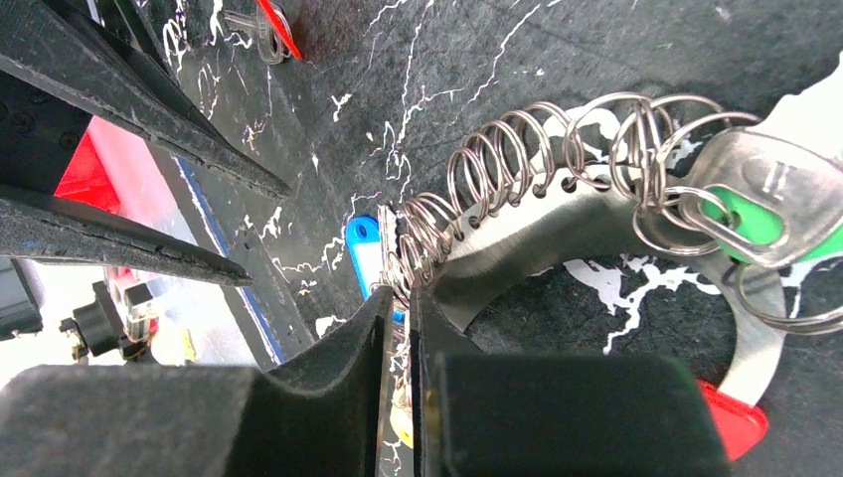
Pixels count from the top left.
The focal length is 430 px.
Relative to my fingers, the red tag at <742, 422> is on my right.
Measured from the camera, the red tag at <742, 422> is 96 mm away.
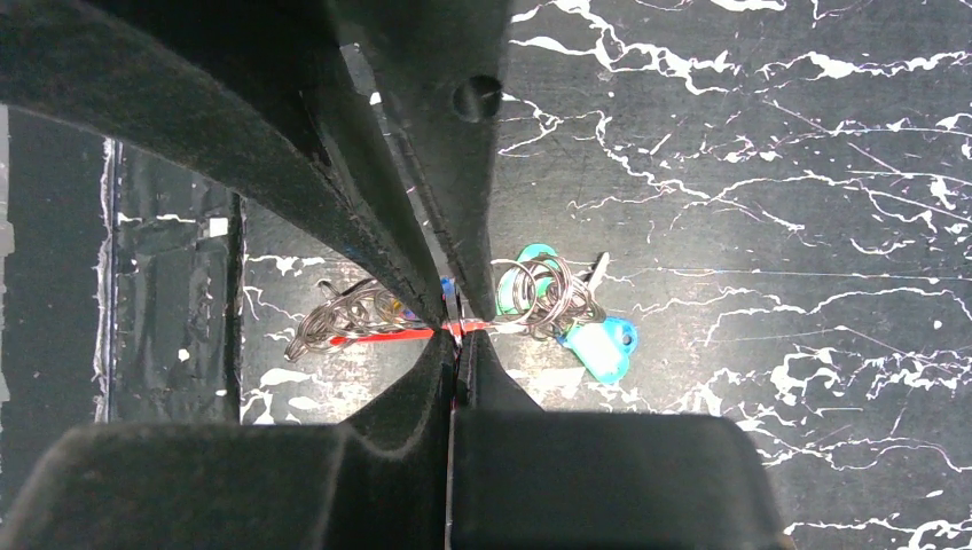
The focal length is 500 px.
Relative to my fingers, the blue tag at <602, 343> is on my right.
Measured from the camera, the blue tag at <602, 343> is 282 mm away.
